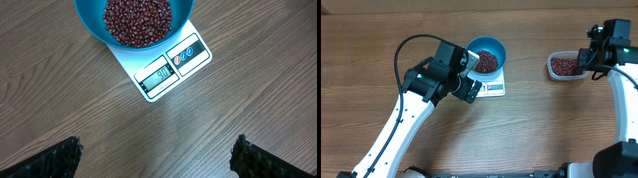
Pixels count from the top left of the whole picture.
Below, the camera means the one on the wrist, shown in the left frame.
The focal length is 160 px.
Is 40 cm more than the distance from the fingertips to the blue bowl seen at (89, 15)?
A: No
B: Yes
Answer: B
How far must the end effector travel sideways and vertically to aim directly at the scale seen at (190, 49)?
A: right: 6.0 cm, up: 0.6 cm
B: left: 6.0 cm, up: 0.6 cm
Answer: A
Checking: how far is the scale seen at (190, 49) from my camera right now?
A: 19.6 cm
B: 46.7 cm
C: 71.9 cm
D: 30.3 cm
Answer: D
